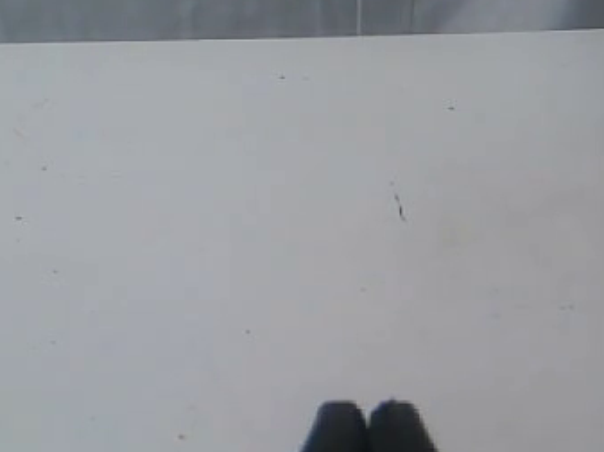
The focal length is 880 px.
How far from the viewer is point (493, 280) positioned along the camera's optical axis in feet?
1.419

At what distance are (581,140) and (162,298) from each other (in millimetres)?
297

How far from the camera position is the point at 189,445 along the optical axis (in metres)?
0.343

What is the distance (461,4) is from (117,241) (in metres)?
0.418

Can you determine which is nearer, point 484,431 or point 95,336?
point 484,431

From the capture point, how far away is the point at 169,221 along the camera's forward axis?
483 mm

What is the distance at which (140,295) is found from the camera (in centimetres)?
42.7

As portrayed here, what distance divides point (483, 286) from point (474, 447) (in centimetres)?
10.9

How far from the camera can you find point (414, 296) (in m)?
0.422

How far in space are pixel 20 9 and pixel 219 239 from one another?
40.2 cm

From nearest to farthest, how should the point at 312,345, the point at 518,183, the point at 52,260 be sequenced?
the point at 312,345, the point at 52,260, the point at 518,183

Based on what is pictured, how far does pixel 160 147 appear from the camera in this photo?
55.7 cm

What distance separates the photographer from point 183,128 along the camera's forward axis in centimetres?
58.2

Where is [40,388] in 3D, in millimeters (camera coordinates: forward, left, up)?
(374, 108, -67)

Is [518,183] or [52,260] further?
[518,183]

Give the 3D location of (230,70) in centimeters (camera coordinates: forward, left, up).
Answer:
(66.3, 5.3, 11.6)

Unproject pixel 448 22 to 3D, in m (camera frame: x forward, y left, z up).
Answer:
(0.764, -0.128, 0.177)

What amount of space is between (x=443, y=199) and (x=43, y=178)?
0.763 ft

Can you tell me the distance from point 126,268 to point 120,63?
27.3 centimetres

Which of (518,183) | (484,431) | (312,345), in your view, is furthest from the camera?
(518,183)

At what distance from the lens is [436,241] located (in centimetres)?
46.3

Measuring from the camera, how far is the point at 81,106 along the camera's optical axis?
0.609 metres
